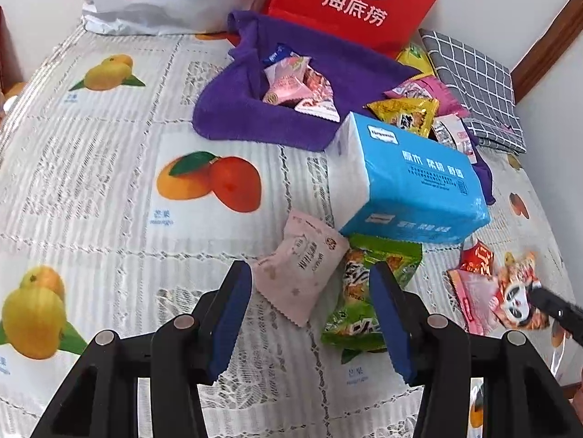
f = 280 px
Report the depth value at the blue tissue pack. around 0.196 m
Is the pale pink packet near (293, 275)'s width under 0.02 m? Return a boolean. false
